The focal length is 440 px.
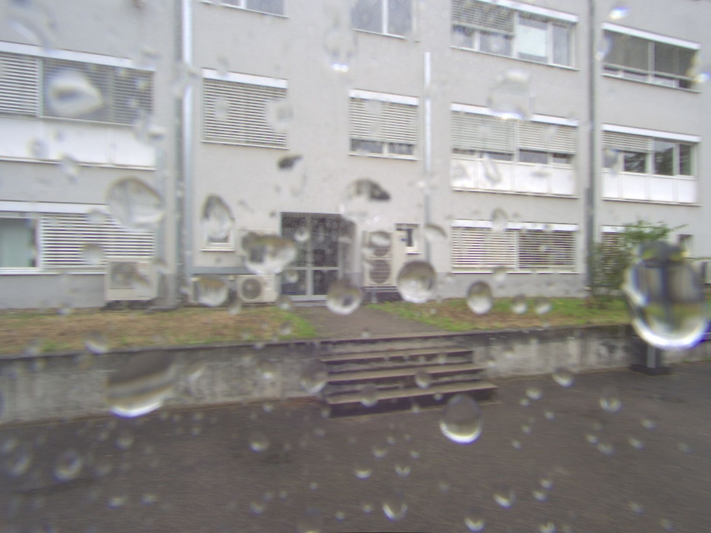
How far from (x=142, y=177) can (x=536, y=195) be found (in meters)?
10.3

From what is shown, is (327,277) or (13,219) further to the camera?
(327,277)

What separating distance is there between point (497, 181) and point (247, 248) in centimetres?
721

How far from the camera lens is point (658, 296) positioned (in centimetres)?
602

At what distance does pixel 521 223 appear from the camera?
1236 cm

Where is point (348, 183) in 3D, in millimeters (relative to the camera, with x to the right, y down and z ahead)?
(-153, -2014, 11059)

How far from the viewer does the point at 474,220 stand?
39.4 ft

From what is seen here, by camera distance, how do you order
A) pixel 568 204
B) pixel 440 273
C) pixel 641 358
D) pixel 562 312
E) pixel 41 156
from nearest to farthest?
pixel 641 358 < pixel 562 312 < pixel 41 156 < pixel 440 273 < pixel 568 204

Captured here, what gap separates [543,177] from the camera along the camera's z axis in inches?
503

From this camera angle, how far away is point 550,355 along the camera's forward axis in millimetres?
6113

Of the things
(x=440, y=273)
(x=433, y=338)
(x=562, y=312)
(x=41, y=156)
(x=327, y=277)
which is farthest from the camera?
(x=327, y=277)

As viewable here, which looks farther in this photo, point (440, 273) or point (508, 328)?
point (440, 273)

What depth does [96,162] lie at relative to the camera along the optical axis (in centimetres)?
982

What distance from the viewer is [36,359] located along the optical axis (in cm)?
454

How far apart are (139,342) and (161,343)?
298 mm

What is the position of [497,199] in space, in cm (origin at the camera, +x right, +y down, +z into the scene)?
(403, -182, 1217)

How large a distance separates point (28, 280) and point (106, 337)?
524cm

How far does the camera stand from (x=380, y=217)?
11.3m

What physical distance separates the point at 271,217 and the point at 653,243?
9.76 m

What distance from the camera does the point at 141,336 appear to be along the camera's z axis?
5.64m

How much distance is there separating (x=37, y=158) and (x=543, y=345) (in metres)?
10.4

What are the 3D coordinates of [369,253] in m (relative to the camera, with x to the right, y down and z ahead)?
(0.35, -0.31, 10.54)

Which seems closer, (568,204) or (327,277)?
(568,204)
